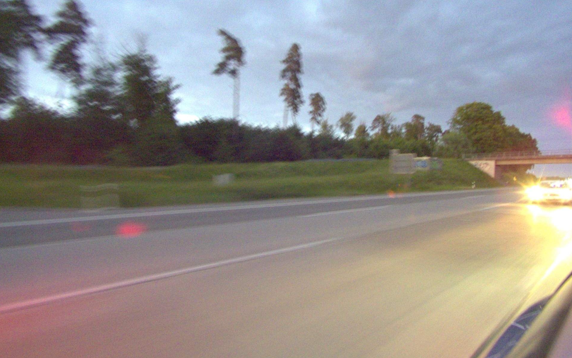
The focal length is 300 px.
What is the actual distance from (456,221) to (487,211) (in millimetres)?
4310

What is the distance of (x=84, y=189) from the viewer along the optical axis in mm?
16541

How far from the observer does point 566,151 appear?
194 feet

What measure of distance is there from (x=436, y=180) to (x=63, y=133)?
6024 cm

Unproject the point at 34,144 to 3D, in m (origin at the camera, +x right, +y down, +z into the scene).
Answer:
(-38.26, -4.99, 44.62)

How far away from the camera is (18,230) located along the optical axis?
8289mm

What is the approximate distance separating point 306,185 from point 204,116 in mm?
35975

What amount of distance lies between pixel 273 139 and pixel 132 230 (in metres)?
51.4

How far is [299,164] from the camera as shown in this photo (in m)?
49.1

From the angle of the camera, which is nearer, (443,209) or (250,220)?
(250,220)

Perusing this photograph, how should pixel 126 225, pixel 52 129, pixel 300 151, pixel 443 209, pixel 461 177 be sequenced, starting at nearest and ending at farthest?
pixel 126 225 < pixel 443 209 < pixel 52 129 < pixel 461 177 < pixel 300 151

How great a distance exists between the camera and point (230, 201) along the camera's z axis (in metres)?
18.3

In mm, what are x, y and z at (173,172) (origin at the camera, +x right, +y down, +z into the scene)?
(-13130, -785, 34341)

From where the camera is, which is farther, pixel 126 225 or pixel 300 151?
pixel 300 151

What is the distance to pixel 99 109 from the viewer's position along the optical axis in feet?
145

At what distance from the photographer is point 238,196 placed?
2063 centimetres

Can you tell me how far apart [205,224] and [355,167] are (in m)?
52.2

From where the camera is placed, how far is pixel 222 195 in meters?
18.4

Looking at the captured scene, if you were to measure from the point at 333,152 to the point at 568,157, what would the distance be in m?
47.4

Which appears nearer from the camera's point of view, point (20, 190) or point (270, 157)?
point (20, 190)

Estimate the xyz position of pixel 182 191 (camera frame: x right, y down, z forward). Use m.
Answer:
(-6.55, 0.76, 18.68)

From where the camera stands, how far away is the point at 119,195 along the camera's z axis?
17011 millimetres

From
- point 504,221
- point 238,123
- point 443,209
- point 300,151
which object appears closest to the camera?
point 504,221
